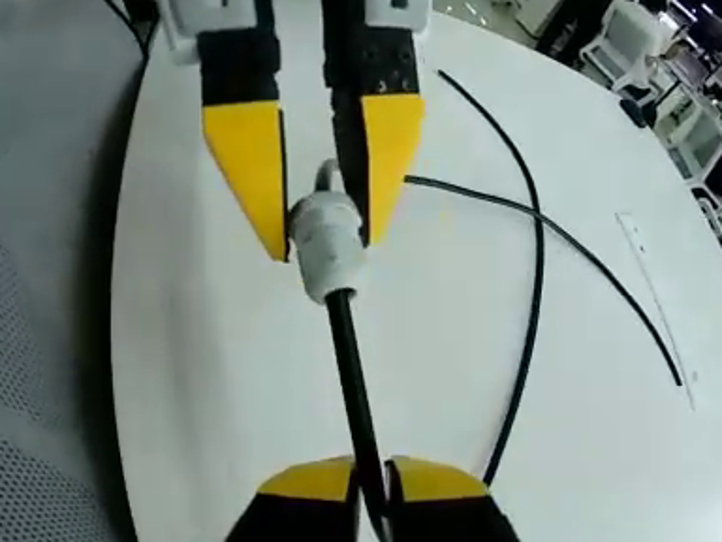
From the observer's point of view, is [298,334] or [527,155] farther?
[527,155]

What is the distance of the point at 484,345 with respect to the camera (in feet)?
0.896

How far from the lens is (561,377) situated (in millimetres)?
285

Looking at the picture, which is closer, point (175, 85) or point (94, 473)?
point (94, 473)

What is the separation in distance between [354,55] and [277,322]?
0.160 meters

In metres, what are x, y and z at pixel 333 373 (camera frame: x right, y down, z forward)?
(-0.016, 0.059, 0.224)

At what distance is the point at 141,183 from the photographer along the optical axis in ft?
0.776

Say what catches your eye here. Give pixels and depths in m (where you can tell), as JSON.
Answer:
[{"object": "cable", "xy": [345, 367]}, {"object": "gland", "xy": [329, 245], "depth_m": 0.105}]

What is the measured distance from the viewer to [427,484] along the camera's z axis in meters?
0.088

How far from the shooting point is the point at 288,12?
0.415 metres

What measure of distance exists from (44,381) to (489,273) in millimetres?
317

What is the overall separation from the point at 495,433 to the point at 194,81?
0.369m

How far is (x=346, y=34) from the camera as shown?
10.6 centimetres

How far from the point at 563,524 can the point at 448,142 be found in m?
0.360

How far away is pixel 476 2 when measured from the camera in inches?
127.70

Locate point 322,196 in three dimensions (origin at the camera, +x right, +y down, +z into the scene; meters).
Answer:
(-0.011, -0.022, 0.113)

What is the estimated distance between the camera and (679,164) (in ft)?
6.226

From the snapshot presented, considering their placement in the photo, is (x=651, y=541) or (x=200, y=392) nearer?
(x=200, y=392)
